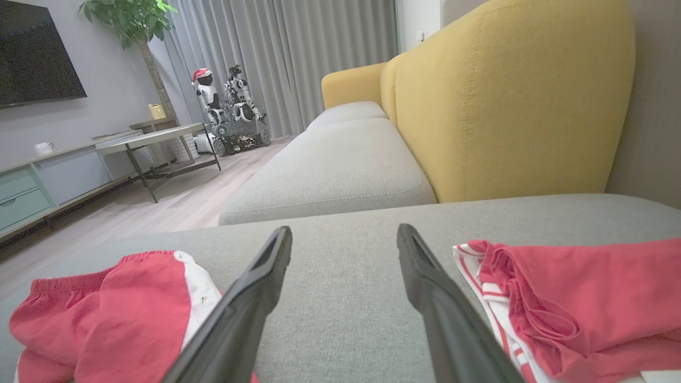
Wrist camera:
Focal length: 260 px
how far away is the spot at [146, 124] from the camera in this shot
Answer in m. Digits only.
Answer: 2.55
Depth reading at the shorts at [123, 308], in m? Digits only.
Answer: 0.23
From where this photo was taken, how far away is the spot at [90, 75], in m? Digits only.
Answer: 2.30
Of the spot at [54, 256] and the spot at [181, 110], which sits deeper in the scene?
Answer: spot at [181, 110]
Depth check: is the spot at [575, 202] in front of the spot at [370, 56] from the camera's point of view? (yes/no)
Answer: yes
